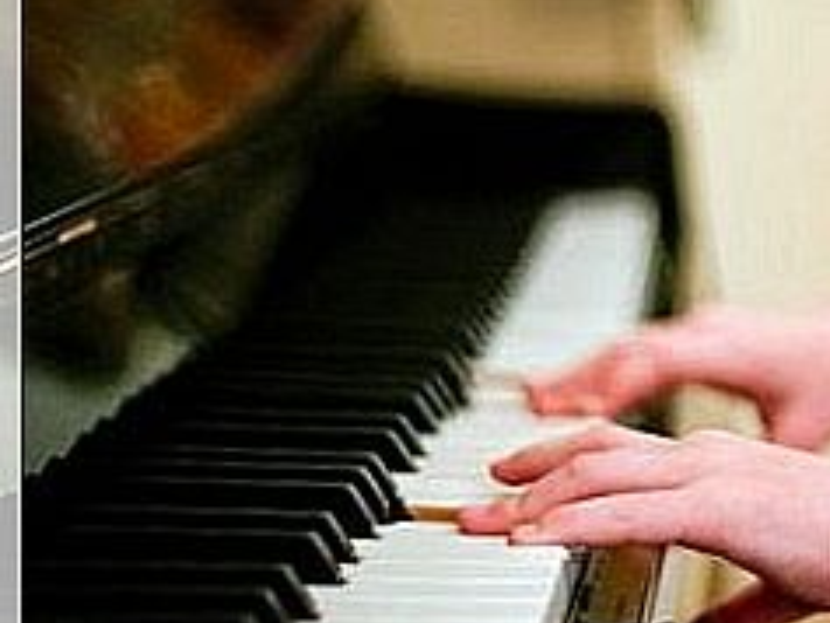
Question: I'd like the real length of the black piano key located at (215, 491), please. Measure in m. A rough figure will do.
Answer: 0.1 m

